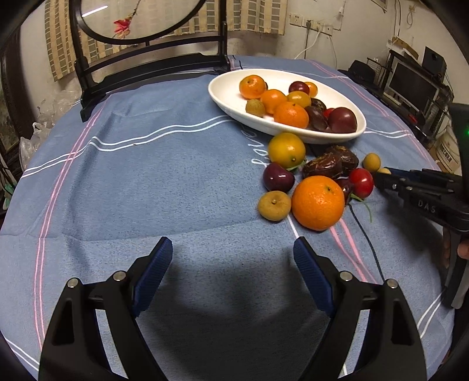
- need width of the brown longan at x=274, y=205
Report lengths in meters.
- 0.03 m
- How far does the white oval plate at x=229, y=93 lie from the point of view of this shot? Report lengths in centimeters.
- 27 cm
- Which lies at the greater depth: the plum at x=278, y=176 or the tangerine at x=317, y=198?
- the plum
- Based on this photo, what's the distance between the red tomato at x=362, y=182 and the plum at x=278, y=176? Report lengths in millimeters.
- 91 mm
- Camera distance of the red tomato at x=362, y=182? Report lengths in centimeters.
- 15 cm
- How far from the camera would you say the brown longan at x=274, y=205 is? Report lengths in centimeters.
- 13 cm
